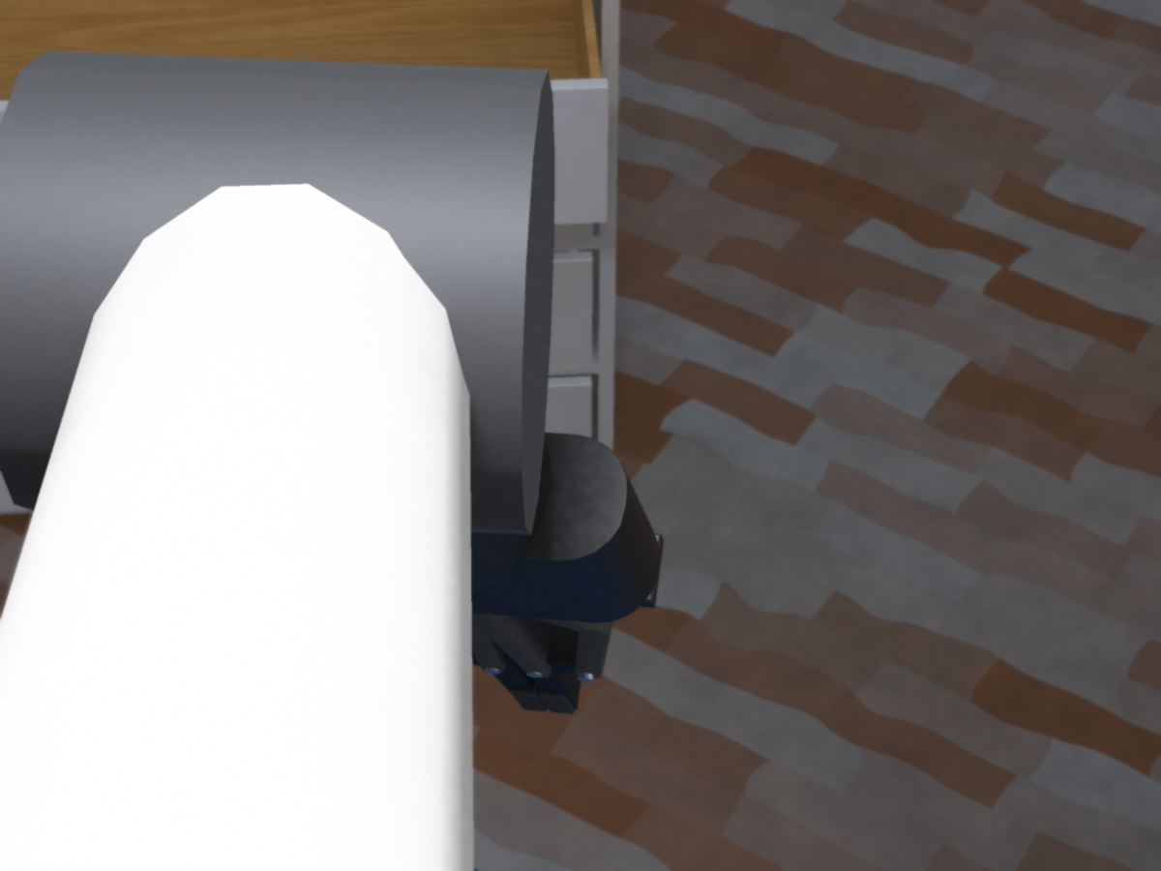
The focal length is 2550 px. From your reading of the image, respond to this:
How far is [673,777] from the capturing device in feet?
7.234

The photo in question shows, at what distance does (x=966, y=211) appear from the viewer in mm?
2756

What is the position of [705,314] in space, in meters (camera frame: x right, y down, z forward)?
(0.129, -0.125, 2.636)

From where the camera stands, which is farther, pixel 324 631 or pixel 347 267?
pixel 347 267

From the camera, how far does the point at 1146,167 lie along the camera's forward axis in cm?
281.1

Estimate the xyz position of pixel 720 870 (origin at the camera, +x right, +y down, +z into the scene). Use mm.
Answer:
(117, 364, 2135)

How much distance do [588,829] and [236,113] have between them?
1725 millimetres

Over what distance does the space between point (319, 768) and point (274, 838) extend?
18 millimetres

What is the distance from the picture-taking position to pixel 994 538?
2.409 metres

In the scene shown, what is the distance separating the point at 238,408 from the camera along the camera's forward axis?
394 mm

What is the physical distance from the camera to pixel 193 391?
40.0 centimetres

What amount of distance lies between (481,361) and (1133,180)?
241.9 centimetres

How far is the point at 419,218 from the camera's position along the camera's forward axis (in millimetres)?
474

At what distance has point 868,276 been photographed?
267.9cm

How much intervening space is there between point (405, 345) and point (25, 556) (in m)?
0.081

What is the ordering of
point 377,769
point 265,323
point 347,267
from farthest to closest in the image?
point 347,267, point 265,323, point 377,769

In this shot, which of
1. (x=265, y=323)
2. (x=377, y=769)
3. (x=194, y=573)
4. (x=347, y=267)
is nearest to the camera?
(x=377, y=769)

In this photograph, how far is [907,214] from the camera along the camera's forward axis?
108.37 inches

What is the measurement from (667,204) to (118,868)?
249.6cm

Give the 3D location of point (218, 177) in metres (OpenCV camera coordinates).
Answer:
(-0.068, -0.048, 0.478)

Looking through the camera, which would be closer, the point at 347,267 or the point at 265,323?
the point at 265,323

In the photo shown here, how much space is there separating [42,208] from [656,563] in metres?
0.232

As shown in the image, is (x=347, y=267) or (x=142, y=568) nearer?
(x=142, y=568)
